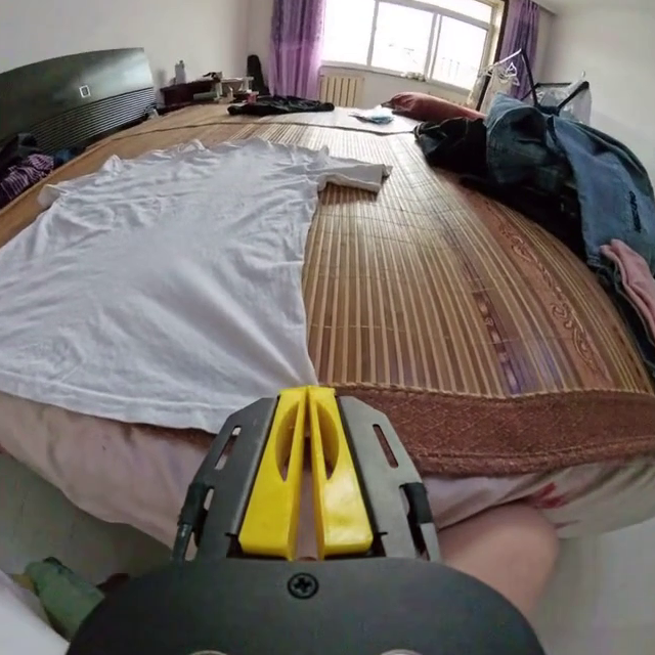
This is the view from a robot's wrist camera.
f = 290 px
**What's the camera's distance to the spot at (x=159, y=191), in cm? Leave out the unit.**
52.9

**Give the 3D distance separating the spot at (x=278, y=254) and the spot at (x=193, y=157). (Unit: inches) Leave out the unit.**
21.8

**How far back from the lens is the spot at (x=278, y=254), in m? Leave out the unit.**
0.427

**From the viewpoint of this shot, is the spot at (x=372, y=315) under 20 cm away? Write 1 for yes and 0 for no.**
0

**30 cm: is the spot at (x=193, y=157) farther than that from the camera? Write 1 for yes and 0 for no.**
1

